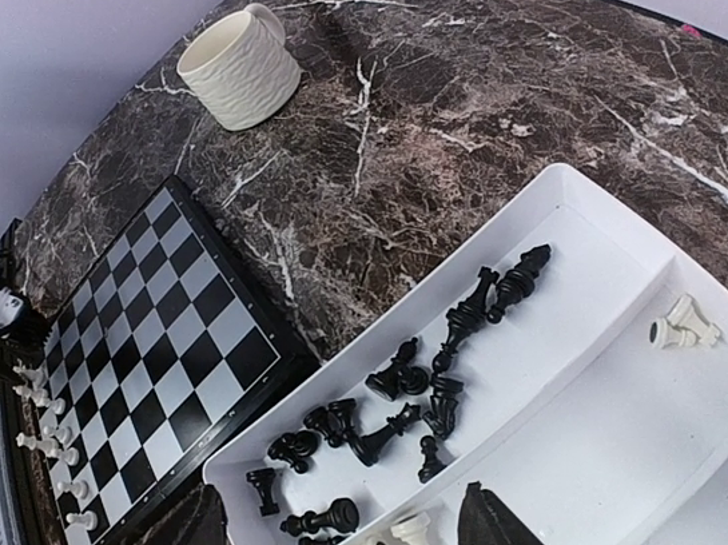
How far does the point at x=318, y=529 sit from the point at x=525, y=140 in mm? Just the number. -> 269
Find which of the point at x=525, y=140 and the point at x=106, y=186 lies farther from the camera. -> point at x=106, y=186
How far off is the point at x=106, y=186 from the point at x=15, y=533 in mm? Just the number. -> 443
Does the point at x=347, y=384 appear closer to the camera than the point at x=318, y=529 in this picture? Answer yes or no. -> no
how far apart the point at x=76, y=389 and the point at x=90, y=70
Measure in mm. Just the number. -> 598
